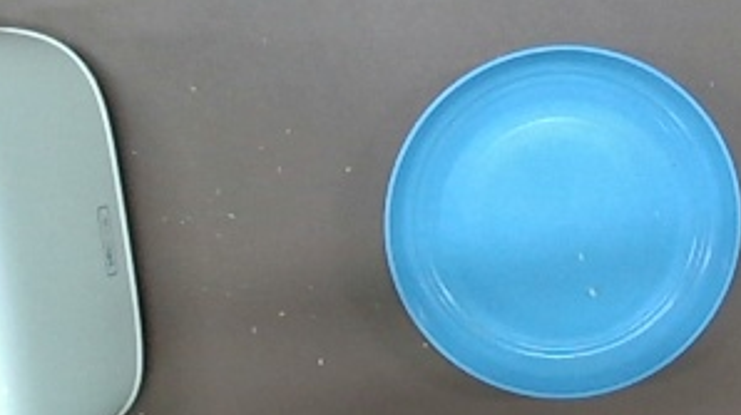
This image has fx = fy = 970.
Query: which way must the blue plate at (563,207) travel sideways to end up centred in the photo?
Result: left
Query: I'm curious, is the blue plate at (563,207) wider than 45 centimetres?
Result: nope
